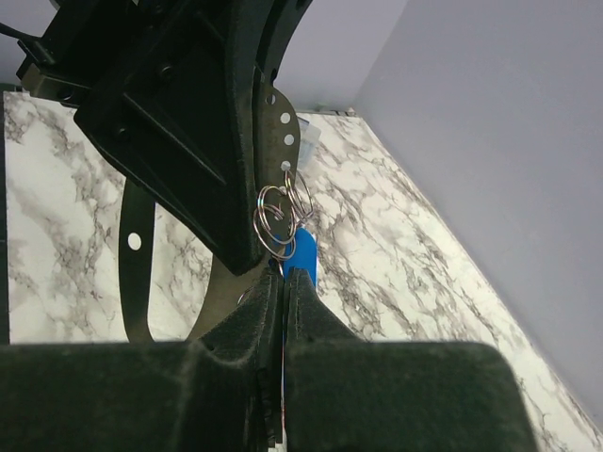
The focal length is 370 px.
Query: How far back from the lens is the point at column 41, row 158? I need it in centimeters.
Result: I'd say 49.0 centimeters.
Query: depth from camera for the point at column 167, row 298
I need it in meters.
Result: It's 0.434 meters away.
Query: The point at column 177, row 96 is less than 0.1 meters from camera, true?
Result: no
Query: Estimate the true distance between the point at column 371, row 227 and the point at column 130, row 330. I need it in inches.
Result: Best guess: 20.8 inches.
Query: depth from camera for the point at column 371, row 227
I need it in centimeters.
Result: 66.1 centimeters from the camera.
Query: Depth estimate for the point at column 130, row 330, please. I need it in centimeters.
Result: The camera is 17.6 centimeters from the point at column 130, row 330.
